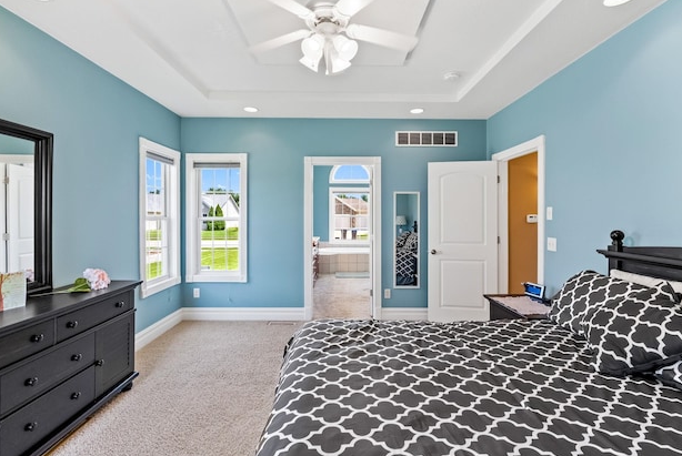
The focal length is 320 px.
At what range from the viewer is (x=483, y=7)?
6.58 feet

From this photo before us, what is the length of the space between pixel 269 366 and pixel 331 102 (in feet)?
8.90

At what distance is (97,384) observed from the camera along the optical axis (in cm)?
216

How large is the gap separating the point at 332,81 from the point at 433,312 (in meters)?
2.80

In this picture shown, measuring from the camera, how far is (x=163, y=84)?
10.0ft

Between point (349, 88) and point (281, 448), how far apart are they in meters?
3.18

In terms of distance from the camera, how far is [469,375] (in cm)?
129

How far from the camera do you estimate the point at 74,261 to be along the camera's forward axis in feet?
8.15

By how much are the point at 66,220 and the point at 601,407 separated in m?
3.27

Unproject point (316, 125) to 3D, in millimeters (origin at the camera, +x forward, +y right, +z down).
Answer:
(4030, -313, -1287)

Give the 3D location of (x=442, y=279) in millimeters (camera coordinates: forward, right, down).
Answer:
(3774, 1196, 599)

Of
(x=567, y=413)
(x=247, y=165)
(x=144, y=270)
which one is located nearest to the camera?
(x=567, y=413)

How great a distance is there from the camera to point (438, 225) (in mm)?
3773

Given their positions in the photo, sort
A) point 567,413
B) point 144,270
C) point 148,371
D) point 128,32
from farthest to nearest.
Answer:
point 144,270 > point 148,371 > point 128,32 > point 567,413

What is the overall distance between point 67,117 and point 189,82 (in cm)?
103

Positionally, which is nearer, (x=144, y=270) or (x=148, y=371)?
(x=148, y=371)

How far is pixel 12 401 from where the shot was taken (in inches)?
63.1

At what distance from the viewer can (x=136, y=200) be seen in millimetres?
3237

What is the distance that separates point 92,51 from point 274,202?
2.18 meters

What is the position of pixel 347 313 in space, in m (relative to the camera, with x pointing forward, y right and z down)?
(4.46, 0.09, 1.18)

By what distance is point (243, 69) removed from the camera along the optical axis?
2921 mm

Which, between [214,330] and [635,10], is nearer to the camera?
[635,10]

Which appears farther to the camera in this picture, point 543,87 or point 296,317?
point 296,317
